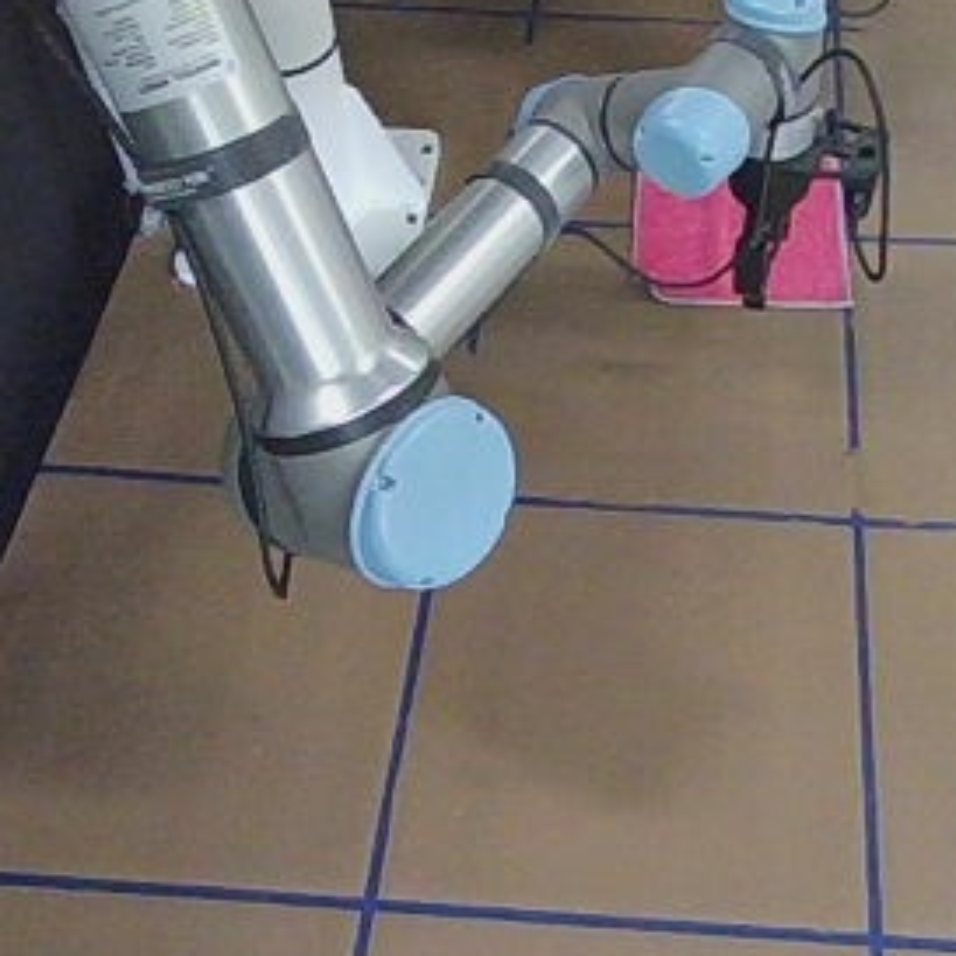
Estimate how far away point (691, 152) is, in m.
0.933
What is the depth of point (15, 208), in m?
1.363
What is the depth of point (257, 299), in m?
0.699
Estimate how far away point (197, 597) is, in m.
1.189
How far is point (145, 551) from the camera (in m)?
1.218
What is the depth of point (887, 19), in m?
1.701
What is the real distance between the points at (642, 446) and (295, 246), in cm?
63.7
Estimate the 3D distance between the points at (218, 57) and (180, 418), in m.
0.724
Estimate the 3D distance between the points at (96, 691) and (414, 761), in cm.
29.1
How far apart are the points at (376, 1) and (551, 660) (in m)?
1.044
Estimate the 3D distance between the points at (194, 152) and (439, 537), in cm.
24.7
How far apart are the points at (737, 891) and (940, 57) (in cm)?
116.2
